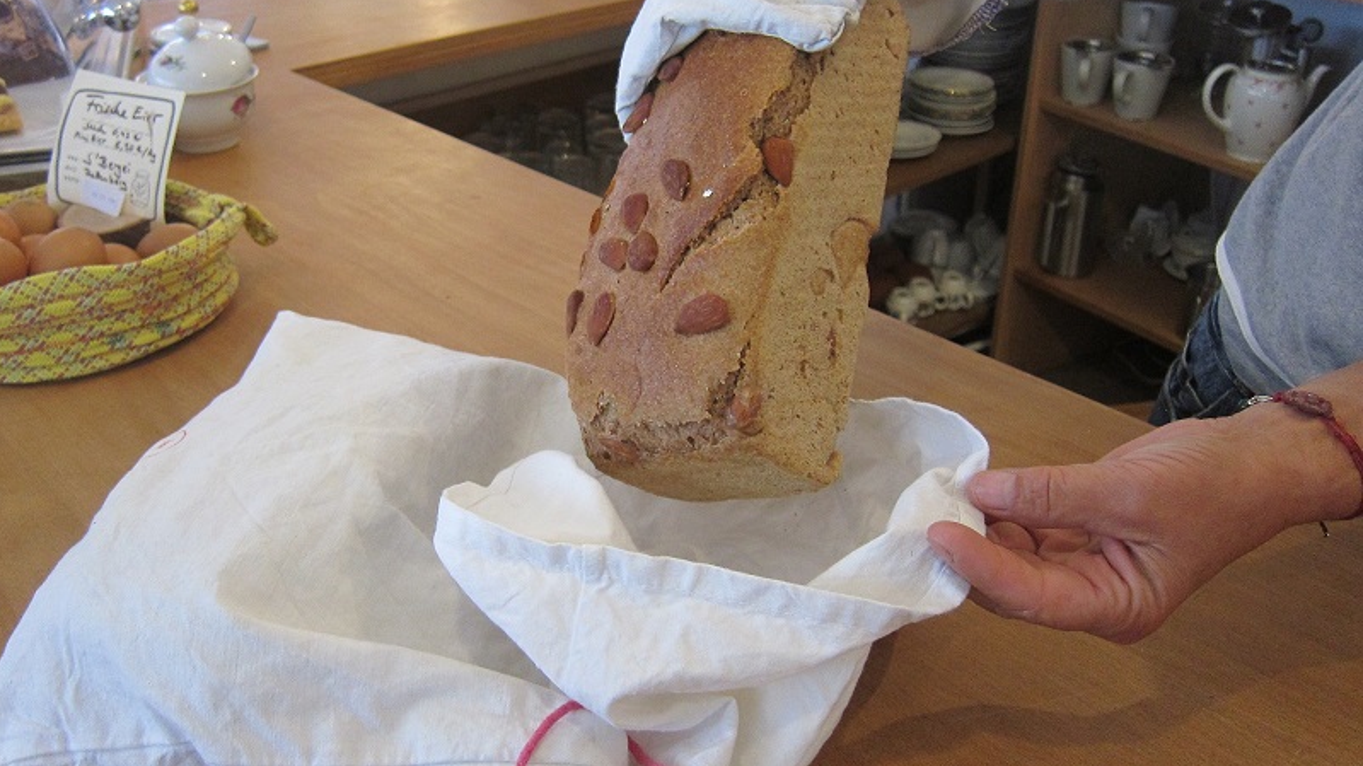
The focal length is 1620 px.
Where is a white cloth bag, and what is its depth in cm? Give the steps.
Pixel: (463, 604)
Opposite edges: (11, 638), (957, 587)
Apparent size = sqrt((957 - 11)^2 + (638 - 587)^2) = 947 px
Actual size ≈ 41.4 cm
Depth = focal length * actual size / apparent size = 1620 * 41.4 / 947 = 70.8 cm
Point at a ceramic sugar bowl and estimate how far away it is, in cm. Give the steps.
Pixel: (205, 86)
Opposite edges: (190, 16), (220, 149)
Apparent size = sqrt((220 - 190)^2 + (149 - 16)^2) = 136 px
Actual size ≈ 10.4 cm
Depth = focal length * actual size / apparent size = 1620 * 10.4 / 136 = 123.9 cm
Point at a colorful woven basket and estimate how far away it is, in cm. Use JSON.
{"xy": [72, 301], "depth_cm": 94.1}
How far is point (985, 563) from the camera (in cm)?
68.3
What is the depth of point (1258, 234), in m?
0.956
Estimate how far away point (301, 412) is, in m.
0.798
